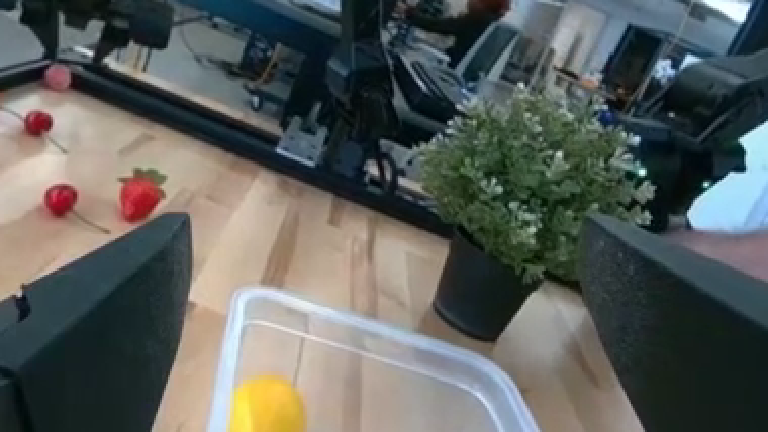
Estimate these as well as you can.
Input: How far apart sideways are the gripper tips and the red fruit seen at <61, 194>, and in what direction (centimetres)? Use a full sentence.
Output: For the fingers to line up with the red fruit seen at <61, 194>, the hand should shift 21.5 cm to the left.
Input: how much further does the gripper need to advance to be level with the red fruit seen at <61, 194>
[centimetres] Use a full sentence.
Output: The forward offset of the red fruit seen at <61, 194> from the gripper's fingertips along the approach axis is 35.2 cm.
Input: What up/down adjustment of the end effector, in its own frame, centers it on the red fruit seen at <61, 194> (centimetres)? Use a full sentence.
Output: The up/down move of the end effector in its own frame that lines it up with the red fruit seen at <61, 194> is 16.2 cm down.
